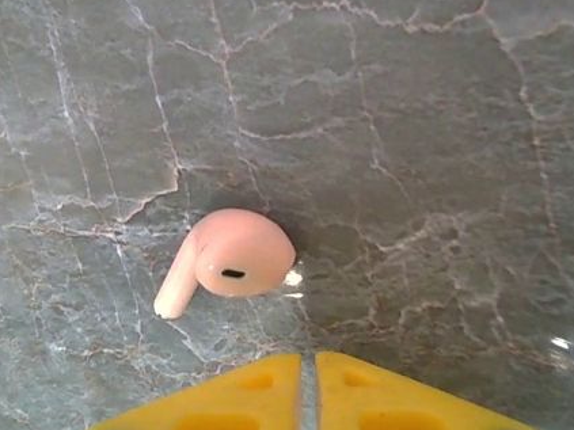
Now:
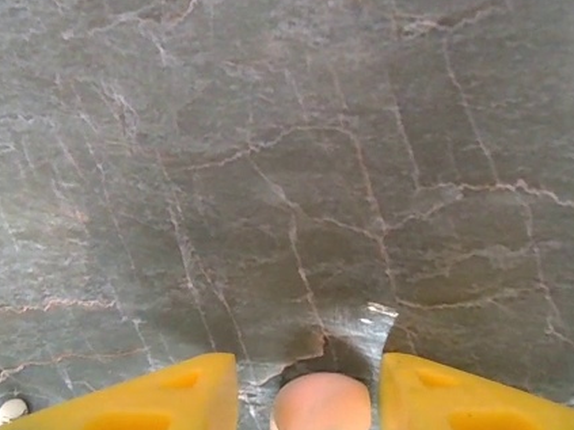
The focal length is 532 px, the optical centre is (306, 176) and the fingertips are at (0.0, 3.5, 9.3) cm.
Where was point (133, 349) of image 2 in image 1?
[20, 182]
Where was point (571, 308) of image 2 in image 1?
[394, 140]
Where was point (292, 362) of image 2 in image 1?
[151, 198]
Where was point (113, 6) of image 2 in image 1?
out of view
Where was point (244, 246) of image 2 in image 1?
[110, 72]
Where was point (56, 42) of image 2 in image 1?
out of view
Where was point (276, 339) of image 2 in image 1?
[137, 172]
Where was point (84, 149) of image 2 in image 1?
out of view
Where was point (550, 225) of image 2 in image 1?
[371, 47]
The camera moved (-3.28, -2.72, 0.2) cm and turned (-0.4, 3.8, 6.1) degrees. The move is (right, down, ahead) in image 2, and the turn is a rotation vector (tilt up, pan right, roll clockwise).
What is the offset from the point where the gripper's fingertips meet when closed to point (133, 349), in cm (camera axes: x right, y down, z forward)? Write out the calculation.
Match in image 1: (20, 182)
Lens distortion: small
Without the rotation = (20, 182) rotated by (0.4, -3.8, -6.1) degrees = (-25, 212)
Shift in x = -25 - 133 = -158 px
Pixels from centre = -25 - 306 = -331 px
Depth = (focal length · move right - pixels from centre · move ahead) / shift = (532 · (-3.28) - (-331) · 0.2) / (-158) = (-1744.96 - (-66.2)) / (-158) = -1678.76 / (-158) = 10.6 cm
Right of the camera = (x - centre x) · depth / focal length = (133 - 306) · 10.6 / 532 = -3.4 cm
Down from the camera = (y - centre y) · depth / focal length = (349 - 176) · 10.6 / 532 = 3.4 cm
From the fingertips = (right, down, depth) - fingertips = (-3.4, 3.4, 10.6) - (0.0, 3.5, 9.3) = (-3.4, -0.1, 1.3) cm
Would closing now pinch that exact spot? maybe
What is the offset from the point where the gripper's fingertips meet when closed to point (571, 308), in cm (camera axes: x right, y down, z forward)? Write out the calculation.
Match in image 1: (394, 140)
Lens distortion: small
Without the rotation = (394, 140) rotated by (0.4, -3.8, -6.1) degrees = (354, 129)
Shift in x = 354 - 571 = -217 px
Pixels from centre = 354 - 306 = 48 px
Depth = (focal length · move right - pixels from centre · move ahead) / shift = (532 · (-3.28) - 48 · 0.2) / (-217) = (-1744.96 - 9.6) / (-217) = -1754.56 / (-217) = 8.1 cm
Right of the camera = (x - centre x) · depth / focal length = (571 - 306) · 8.1 / 532 = 4.0 cm
Down from the camera = (y - centre y) · depth / focal length = (308 - 176) · 8.1 / 532 = 2.0 cm
From the fingertips = (right, down, depth) - fingertips = (4.0, 2.0, 8.1) - (0.0, 3.5, 9.3) = (4.0, -1.5, -1.2) cm
Would closing now pinch that exact spot? no
